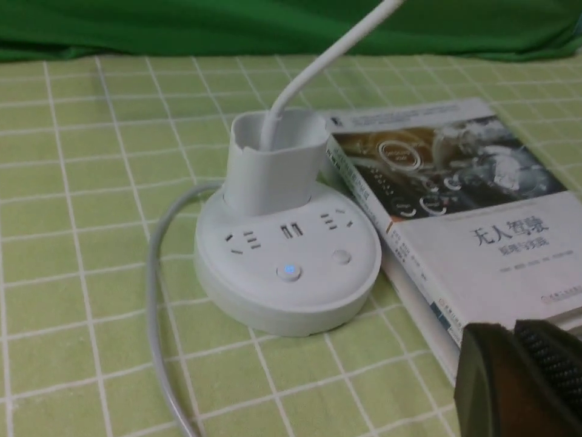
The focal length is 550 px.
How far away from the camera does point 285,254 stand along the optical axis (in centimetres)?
36.8

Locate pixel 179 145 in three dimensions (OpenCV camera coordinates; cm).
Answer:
(-9.6, -6.3, 47.5)

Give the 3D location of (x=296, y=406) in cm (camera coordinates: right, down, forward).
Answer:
(0.3, 11.1, 32.2)

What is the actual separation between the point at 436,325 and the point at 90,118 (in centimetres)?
33.4

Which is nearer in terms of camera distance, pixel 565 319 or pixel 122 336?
pixel 122 336

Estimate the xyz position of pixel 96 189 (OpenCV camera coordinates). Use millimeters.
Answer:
(-149, -22, 423)

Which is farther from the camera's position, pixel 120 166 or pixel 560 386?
pixel 120 166

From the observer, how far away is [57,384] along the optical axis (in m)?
0.309

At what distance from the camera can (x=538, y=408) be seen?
0.285 ft

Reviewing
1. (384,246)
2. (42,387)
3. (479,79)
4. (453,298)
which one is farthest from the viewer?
(479,79)

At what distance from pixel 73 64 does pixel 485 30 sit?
49.1 cm

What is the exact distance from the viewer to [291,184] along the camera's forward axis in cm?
38.5

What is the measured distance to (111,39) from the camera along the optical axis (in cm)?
54.4

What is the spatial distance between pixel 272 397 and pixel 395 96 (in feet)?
1.272

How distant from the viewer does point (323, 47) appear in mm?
624

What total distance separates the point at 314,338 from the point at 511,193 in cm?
21.9

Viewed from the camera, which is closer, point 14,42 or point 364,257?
point 364,257

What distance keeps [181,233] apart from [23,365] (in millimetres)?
135

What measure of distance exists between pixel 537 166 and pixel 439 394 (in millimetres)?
251

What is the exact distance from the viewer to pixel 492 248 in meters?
0.404

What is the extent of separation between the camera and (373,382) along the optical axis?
0.341 metres

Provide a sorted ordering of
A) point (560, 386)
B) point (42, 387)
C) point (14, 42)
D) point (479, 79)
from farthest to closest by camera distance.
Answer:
point (479, 79), point (14, 42), point (42, 387), point (560, 386)

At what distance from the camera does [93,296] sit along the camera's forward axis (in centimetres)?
35.4
